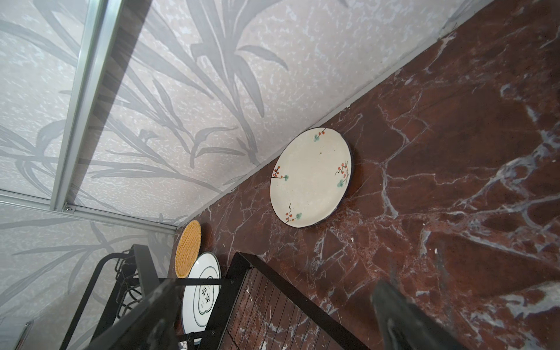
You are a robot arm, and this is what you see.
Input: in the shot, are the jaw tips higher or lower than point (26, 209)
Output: lower
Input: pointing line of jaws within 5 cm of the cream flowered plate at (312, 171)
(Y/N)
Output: N
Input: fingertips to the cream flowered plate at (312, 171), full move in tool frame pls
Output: 7.6 cm right, 8.6 cm down and 30.4 cm forward
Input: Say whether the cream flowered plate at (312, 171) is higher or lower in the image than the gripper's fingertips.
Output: higher
